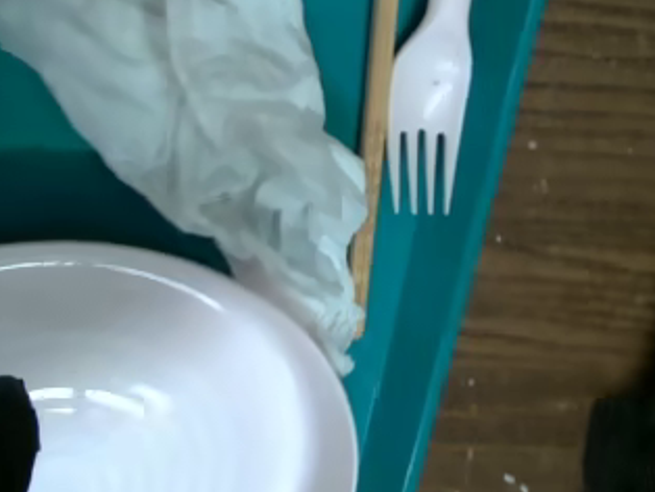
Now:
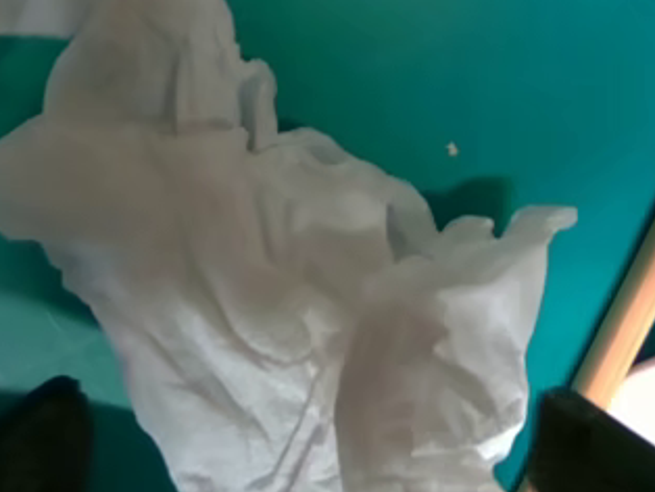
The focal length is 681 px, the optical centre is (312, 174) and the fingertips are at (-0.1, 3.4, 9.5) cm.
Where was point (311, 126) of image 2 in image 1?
out of view
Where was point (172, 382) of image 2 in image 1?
[87, 93]
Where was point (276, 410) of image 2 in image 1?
[154, 96]
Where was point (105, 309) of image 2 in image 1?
[30, 55]
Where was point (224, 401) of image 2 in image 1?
[122, 98]
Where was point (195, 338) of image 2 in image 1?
[91, 59]
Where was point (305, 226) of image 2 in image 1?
out of view
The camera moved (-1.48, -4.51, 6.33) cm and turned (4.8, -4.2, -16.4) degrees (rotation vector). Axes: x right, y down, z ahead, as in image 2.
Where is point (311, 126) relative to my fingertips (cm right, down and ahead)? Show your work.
Same point in image 1: out of view, so can't triangulate
Estimated depth ≈ 10.4 cm
Right of the camera = (x − centre x) × depth / focal length = (311 − 312) × 10.4 / 681 = 0.0 cm
Down from the camera = (y − centre y) × depth / focal length = (126 − 174) × 10.4 / 681 = -0.7 cm
From the fingertips = (right, down, depth) − fingertips = (0.0, -0.7, 10.4) − (-0.1, 3.4, 9.5) = (0.1, -4.1, 0.9) cm
Between the fingers? no
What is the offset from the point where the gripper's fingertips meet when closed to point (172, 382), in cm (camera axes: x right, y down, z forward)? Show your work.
Same point in image 1: (87, 93)
Lens distortion: small
Without the rotation = (87, 93) rotated by (-4.8, 4.2, 16.4) degrees = (165, 99)
Disparity in y = 99 − 382 = -283 px
Pixels from centre = 99 − 174 = -75 px
Depth = (focal length × move down − pixels from centre × move ahead) / disparity = (681 × (-4.51) − (-75) × 6.33) / (-283) = (-3071.31 − (-474.75)) / (-283) = -2596.56 / (-283) = 9.2 cm
Right of the camera = (x − centre x) × depth / focal length = (172 − 312) × 9.2 / 681 = -1.9 cm
Down from the camera = (y − centre y) × depth / focal length = (382 − 174) × 9.2 / 681 = 2.8 cm
From the fingertips = (right, down, depth) − fingertips = (-1.9, 2.8, 9.2) − (-0.1, 3.4, 9.5) = (-1.8, -0.6, -0.3) cm
Between the fingers? yes
